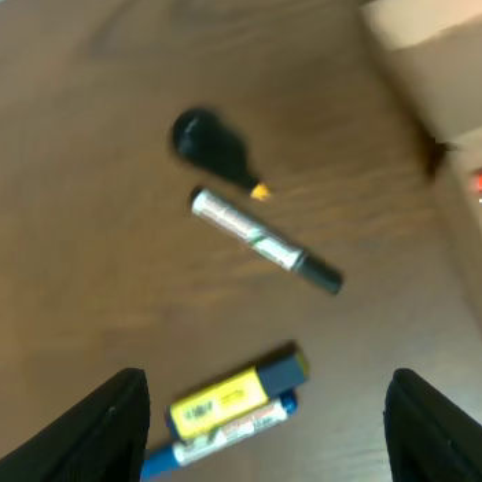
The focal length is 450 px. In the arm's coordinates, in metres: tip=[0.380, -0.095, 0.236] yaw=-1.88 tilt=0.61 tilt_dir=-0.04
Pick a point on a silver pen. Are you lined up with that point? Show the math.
Silver pen: at (262, 242)
Going straight down, the gripper lands at: (321, 323)
Offset right in the image ≈ -0.044 m
Offset up in the image ≈ 0.061 m
Image right, in the arm's axes = (cos(yaw), sin(yaw)) = (cos(-1.88), sin(-1.88)) = (-0.304, -0.953)
Image up, in the arm's axes = (-sin(yaw), cos(yaw)) = (0.953, -0.304)
Move = offset right * image right + offset up * image up = -0.044 * (-0.304, -0.953) + 0.061 * (0.953, -0.304) = (0.072, 0.023) m
Target = tip + move = (0.380, -0.095) + (0.072, 0.023) = (0.452, -0.072) m
Distance to move = sqrt(0.072^2 + 0.023^2) = 0.076 m
Lined up (within 0.02 m)? 0.076 >= 0.02, so no
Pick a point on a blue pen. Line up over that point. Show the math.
Blue pen: at (234, 430)
Going straight down, the gripper lands at: (321, 323)
Offset right in the image ≈ -0.064 m
Offset up in the image ≈ -0.078 m
Image right, in the arm's axes = (cos(yaw), sin(yaw)) = (cos(-1.88), sin(-1.88)) = (-0.304, -0.953)
Image up, in the arm's axes = (-sin(yaw), cos(yaw)) = (0.953, -0.304)
Move = offset right * image right + offset up * image up = -0.064 * (-0.304, -0.953) + (-0.078) * (0.953, -0.304) = (-0.055, 0.085) m
Target = tip + move = (0.380, -0.095) + (-0.055, 0.085) = (0.325, -0.010) m
Distance to move = sqrt((-0.055)^2 + 0.085^2) = 0.101 m
Already lined up (within 0.02 m)? 0.101 >= 0.02, so no
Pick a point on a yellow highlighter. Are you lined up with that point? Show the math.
Yellow highlighter: at (234, 392)
Going straight down, the gripper lands at: (321, 323)
Offset right in the image ≈ -0.064 m
Offset up in the image ≈ -0.050 m
Image right, in the arm's axes = (cos(yaw), sin(yaw)) = (cos(-1.88), sin(-1.88)) = (-0.304, -0.953)
Image up, in the arm's axes = (-sin(yaw), cos(yaw)) = (0.953, -0.304)
Move = offset right * image right + offset up * image up = -0.064 * (-0.304, -0.953) + (-0.050) * (0.953, -0.304) = (-0.028, 0.076) m
Target = tip + move = (0.380, -0.095) + (-0.028, 0.076) = (0.352, -0.019) m
Distance to move = sqrt((-0.028)^2 + 0.076^2) = 0.081 m
Lined up (within 0.02 m)? 0.081 >= 0.02, so no
